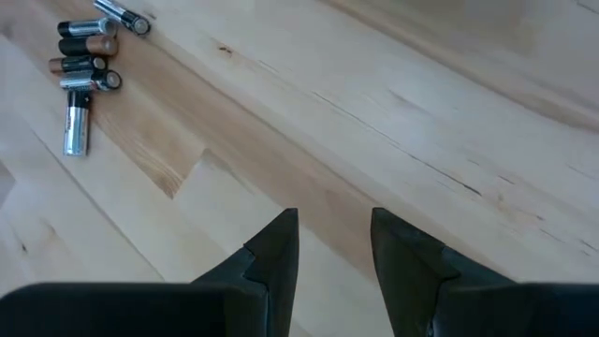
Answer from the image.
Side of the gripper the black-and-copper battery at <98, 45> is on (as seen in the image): left
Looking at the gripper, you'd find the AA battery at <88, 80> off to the left in this shot.
